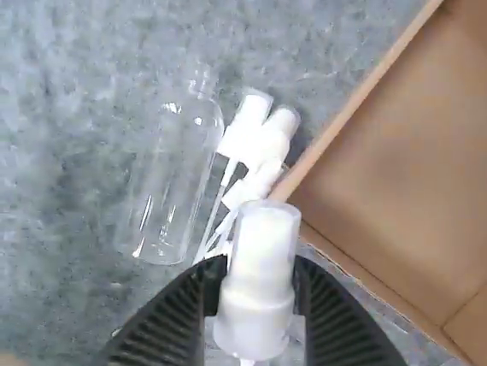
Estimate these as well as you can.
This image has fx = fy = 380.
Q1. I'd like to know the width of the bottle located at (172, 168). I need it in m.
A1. Just about 0.046m.

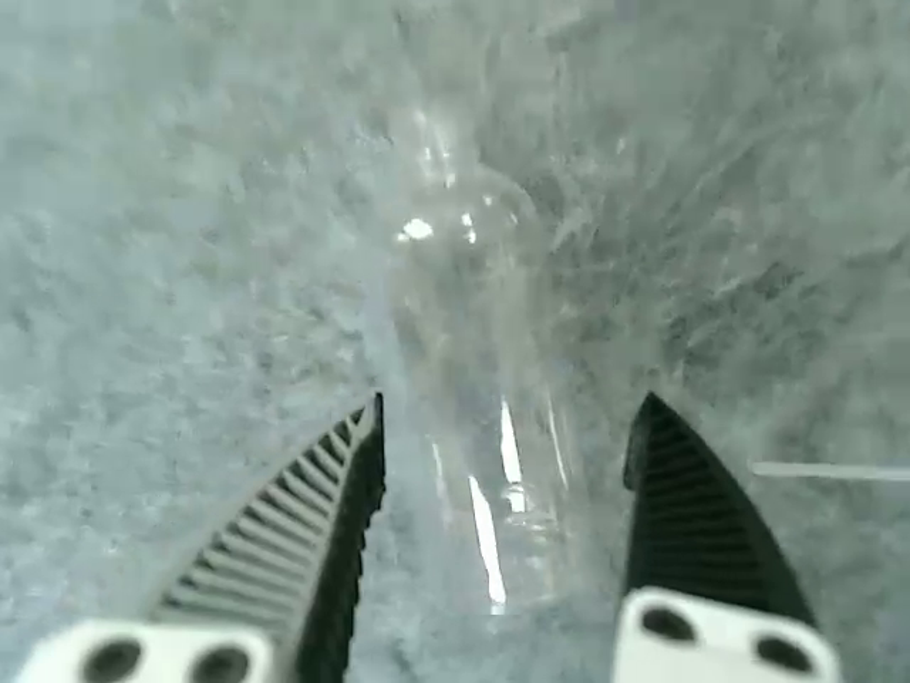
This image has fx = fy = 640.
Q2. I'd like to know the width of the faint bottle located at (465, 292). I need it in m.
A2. Just about 0.038m.

